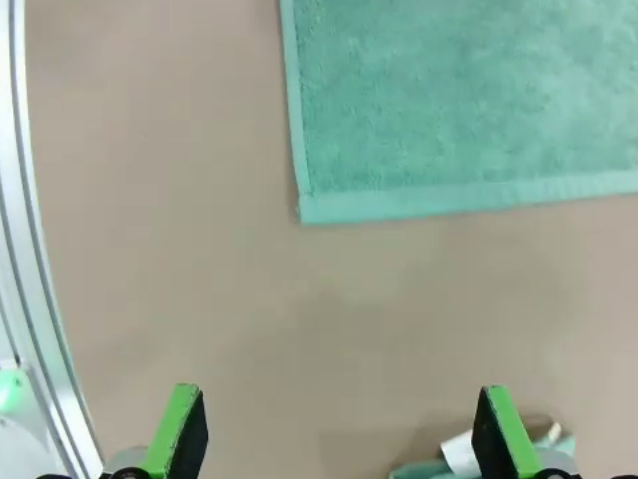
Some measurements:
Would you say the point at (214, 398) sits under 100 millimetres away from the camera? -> no
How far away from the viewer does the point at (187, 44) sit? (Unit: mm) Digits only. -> 260
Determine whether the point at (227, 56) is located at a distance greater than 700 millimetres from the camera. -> no
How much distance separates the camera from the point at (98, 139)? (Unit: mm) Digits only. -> 264
